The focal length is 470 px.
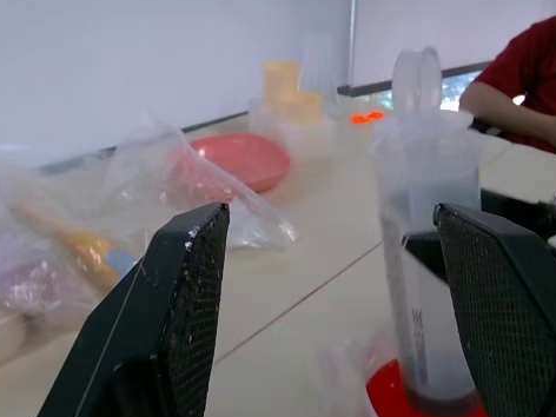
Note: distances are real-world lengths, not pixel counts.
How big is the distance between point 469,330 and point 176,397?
5.4 cm

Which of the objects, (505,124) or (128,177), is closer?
(128,177)

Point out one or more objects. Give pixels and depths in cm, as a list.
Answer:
- syringe [423, 329]: 19.7 cm

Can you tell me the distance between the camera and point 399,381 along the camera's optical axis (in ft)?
0.753

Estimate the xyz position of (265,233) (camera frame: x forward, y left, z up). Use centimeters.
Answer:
(45.4, 1.2, -2.4)

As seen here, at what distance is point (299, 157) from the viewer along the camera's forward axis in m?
0.610

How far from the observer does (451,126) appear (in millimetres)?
167

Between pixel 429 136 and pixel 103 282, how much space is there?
0.306 meters

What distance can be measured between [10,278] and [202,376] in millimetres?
325

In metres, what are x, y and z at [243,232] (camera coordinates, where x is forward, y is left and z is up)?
(0.453, 0.034, -0.023)

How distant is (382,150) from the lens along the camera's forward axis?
175 mm

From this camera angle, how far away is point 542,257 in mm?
71

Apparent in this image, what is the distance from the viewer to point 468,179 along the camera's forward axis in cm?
17.2

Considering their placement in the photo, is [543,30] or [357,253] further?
[543,30]

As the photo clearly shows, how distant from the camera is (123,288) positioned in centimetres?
7.0

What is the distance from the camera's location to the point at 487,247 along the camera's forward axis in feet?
0.256

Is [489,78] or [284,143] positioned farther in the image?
[489,78]
